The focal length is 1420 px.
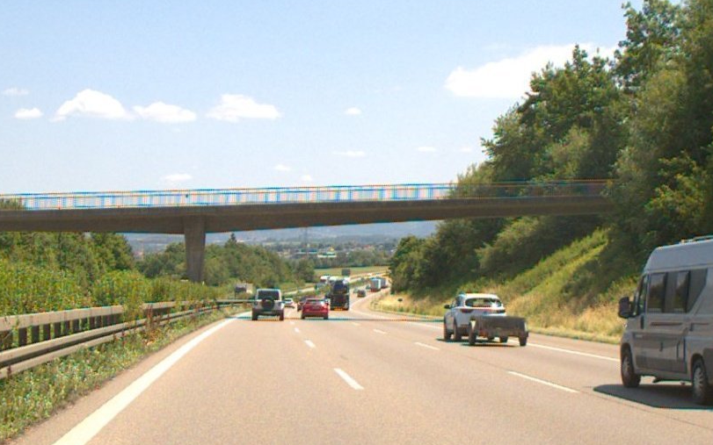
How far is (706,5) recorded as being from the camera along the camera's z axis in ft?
260

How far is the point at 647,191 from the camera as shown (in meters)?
77.1

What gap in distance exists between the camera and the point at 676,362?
23081 mm

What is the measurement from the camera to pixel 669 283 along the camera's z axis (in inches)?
930

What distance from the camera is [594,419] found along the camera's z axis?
1773 centimetres

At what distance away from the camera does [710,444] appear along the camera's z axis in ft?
49.1

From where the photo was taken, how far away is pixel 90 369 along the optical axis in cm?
2222

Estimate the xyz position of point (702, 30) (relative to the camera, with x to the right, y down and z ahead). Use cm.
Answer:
(1789, -945, 7529)

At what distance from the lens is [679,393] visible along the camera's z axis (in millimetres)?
22612

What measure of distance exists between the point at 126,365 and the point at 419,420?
11.6 m

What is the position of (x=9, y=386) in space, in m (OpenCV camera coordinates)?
(-4.34, 1.96, 17.48)

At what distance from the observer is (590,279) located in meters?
78.1

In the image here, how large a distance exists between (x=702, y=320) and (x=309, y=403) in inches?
262

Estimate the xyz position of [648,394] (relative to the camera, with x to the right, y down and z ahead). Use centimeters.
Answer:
(457, 258, 2248)
